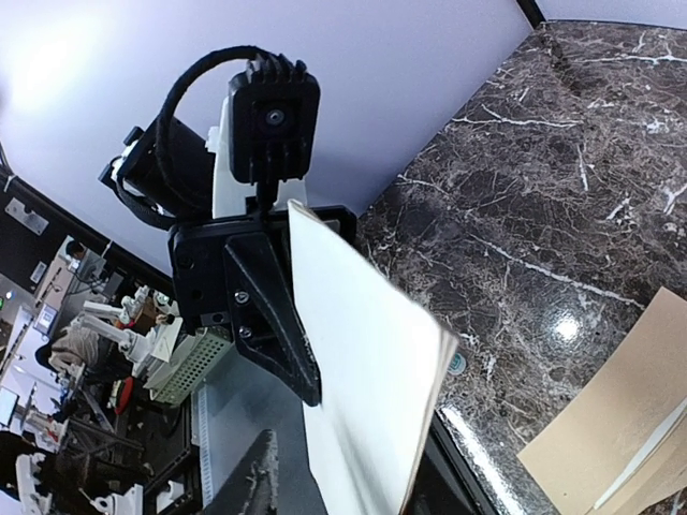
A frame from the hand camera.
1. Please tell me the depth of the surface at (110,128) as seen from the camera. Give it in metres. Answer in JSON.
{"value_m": 0.556}
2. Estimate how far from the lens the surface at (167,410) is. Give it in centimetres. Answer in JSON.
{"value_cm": 277.2}
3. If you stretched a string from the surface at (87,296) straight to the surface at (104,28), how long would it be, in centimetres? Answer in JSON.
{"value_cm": 73.7}
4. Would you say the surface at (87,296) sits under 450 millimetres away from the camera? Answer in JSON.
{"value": false}
